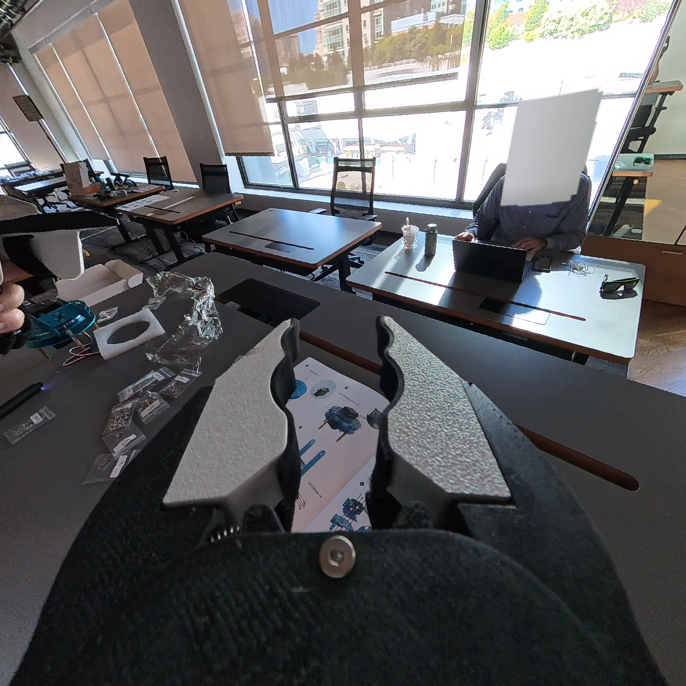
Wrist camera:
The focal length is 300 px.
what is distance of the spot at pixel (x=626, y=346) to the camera approx. 3.5 ft
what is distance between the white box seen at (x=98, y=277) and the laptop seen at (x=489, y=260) approx. 6.5 ft
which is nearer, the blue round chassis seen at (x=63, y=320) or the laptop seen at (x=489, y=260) the blue round chassis
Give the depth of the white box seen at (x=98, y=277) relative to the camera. approx. 5.3 ft
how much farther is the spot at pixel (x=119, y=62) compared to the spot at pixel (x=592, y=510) approx. 15.4 ft
